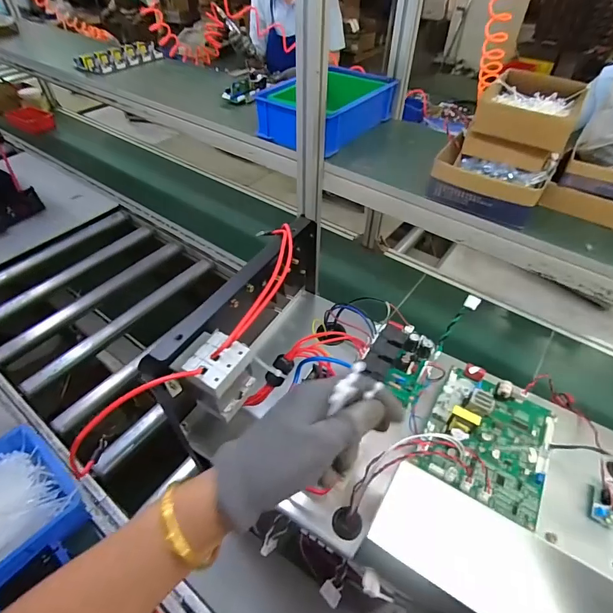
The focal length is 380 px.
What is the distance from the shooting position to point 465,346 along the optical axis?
35.82 inches

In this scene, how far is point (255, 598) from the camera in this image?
61.9cm

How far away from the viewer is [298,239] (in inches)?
20.03

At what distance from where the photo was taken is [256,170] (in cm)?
139.8

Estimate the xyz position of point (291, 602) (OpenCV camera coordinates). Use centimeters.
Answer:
(-2.5, 48.9, 62.9)

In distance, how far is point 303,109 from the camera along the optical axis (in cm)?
68.5

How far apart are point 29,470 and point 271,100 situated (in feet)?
2.717

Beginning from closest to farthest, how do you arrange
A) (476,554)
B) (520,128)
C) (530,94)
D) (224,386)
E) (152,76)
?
(476,554) < (224,386) < (520,128) < (530,94) < (152,76)

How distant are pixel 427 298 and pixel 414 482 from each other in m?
0.873

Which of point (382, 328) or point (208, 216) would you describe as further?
point (208, 216)

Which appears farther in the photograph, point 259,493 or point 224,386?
point 224,386

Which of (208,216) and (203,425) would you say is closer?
(203,425)

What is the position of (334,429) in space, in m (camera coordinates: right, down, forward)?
(0.020, 0.089, 0.274)

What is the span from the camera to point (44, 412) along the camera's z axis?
1.172m

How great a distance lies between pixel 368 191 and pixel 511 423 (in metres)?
0.498

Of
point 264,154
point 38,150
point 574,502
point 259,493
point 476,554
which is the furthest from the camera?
point 38,150

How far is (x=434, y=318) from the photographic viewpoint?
1124 millimetres

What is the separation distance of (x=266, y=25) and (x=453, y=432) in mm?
1976

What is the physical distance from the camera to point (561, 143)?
593 mm

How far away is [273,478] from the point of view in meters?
0.254

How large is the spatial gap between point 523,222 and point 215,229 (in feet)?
3.353

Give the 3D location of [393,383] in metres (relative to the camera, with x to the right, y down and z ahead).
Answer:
(0.108, 0.095, 0.472)

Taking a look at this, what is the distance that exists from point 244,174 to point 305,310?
1.062 meters
